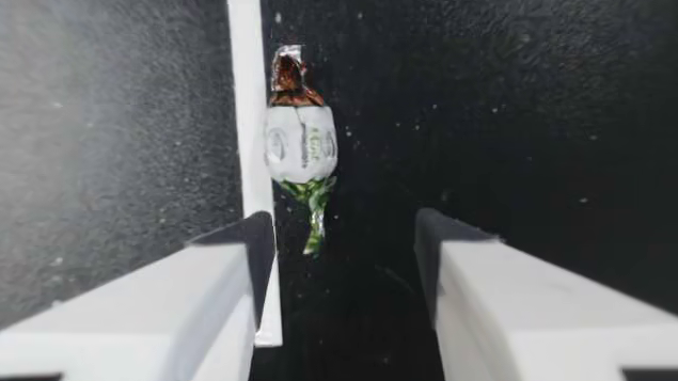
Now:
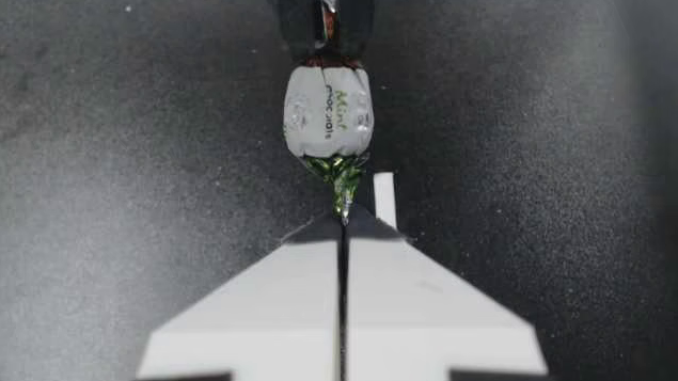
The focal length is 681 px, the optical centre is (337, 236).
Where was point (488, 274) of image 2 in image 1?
[402, 16]
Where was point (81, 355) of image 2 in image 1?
out of view
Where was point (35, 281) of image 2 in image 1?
out of view
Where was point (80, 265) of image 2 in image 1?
out of view
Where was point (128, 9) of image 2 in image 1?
out of view
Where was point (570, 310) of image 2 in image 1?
[527, 71]
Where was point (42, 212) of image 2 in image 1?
out of view
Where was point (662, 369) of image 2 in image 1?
[654, 159]
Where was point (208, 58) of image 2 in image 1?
out of view
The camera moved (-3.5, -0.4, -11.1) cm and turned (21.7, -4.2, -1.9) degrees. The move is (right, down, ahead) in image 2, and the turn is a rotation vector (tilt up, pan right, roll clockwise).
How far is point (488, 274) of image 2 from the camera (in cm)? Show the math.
Same point in image 1: (402, 16)
Lens distortion: small
Without the rotation = (402, 16) rotated by (-21.7, 4.2, 1.9) degrees = (452, 283)
Disparity in x = 452 − 488 = -36 px
Pixels from centre = 452 − 337 = 115 px
Depth = (focal length × move right − pixels from centre × move ahead) / disparity = (681 × (-3.5) − 115 × (-11.1)) / (-36) = (-2383.5 − (-1276.5)) / (-36) = -1107 / (-36) = 30.8 cm
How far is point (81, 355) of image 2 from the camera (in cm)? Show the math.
Same point in image 1: out of view, so can't triangulate
Depth ≈ 31.8 cm
